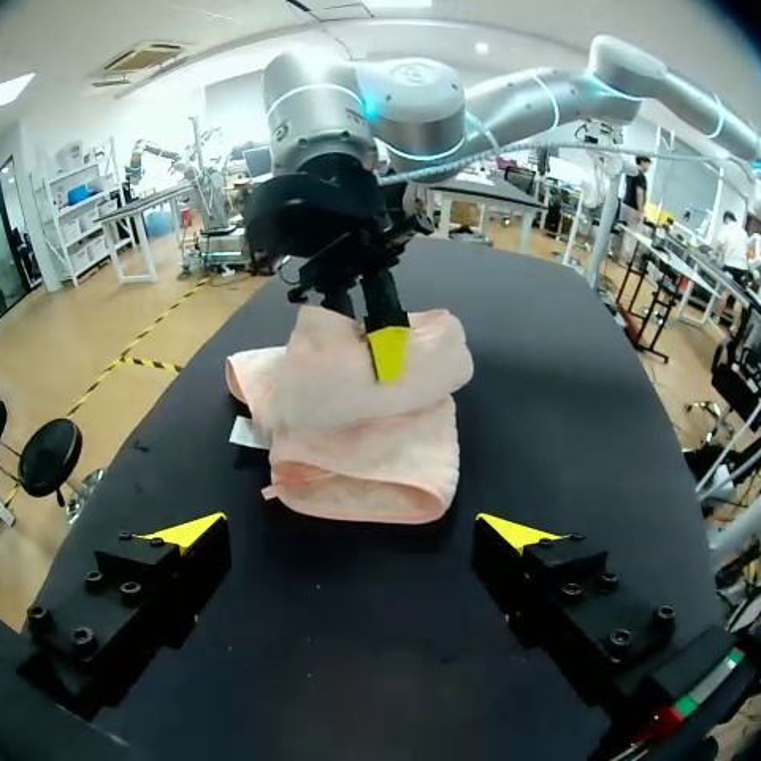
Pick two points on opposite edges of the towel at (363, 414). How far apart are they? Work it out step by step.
True size ≈ 17.9 cm
Opposite edges: (251, 412), (454, 417)
Size in pixels = √((454 − 251)² + (417 − 412)²) = 203 px
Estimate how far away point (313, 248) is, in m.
0.22
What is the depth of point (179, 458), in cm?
30.6
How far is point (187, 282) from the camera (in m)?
2.39
